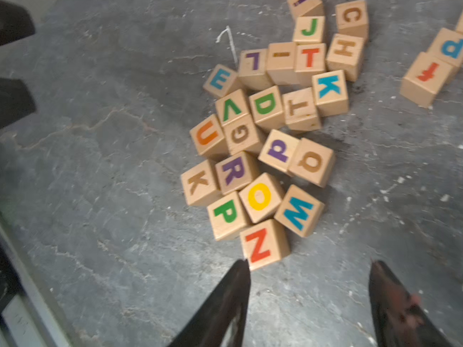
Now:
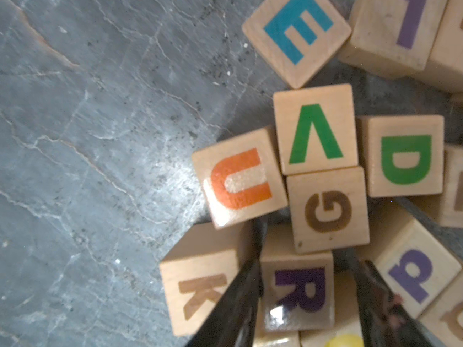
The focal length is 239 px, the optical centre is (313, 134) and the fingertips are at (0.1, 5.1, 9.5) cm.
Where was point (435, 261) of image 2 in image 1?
[286, 142]
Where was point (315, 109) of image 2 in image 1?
[229, 100]
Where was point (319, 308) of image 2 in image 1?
[243, 174]
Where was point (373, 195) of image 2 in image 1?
[256, 122]
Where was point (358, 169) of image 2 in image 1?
[248, 114]
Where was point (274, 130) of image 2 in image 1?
[216, 113]
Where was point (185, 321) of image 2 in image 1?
[191, 196]
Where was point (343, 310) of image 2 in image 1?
[255, 174]
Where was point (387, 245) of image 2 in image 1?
[265, 142]
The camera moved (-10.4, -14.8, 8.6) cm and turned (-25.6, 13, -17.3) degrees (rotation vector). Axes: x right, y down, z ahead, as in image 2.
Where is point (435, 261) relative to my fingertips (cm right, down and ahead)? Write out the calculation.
Match in image 1: (286, 142)
Lens distortion: small
Without the rotation = (286, 142) rotated by (25.6, -13, 17.3) degrees = (239, 8)
Shift in y = 8 − 261 = -253 px
Pixels from centre = 8 − 134 = -126 px
Depth = (focal length × move down − pixels from centre × move ahead) ÷ shift = (239 × (-14.8) − (-126) × 8.6) ÷ (-253) = (-3537.2 − (-1083.6)) ÷ (-253) = -2453.6 ÷ (-253) = 9.7 cm
Right of the camera ≈ 5.0 cm
Down from the camera ≈ 4.8 cm
From the fingertips = (right, down, depth) − fingertips = (5.0, 4.8, 9.7) − (0.1, 5.1, 9.5) = (4.9, -0.3, 0.2) cm
Would the fingertips close on that exact spot? maybe
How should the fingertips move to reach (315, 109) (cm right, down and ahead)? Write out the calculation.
Match in image 1: (229, 100)
Lens distortion: small
Without the rotation = (229, 100) rotated by (25.6, -13, 17.3) degrees = (172, -84)
Shift in y = -84 − 109 = -193 px
Pixels from centre = -84 − 134 = -218 px
Depth = (focal length × move down − pixels from centre × move ahead) ÷ shift = (239 × (-14.8) − (-218) × 8.6) ÷ (-193) = (-3537.2 − (-1874.8)) ÷ (-193) = -1662.4 ÷ (-193) = 8.6 cm
Right of the camera = (x − centre x) × depth ÷ focal length = (315 − 313) × 8.6 ÷ 239 = 0.1 cm
Down from the camera = (y − centre y) × depth ÷ focal length = (109 − 134) × 8.6 ÷ 239 = -0.9 cm
From the fingertips = (right, down, depth) − fingertips = (0.1, -0.9, 8.6) − (0.1, 5.1, 9.5) = (0.0, -6.0, -0.9) cm
Would the fingertips close on that exact spot? no
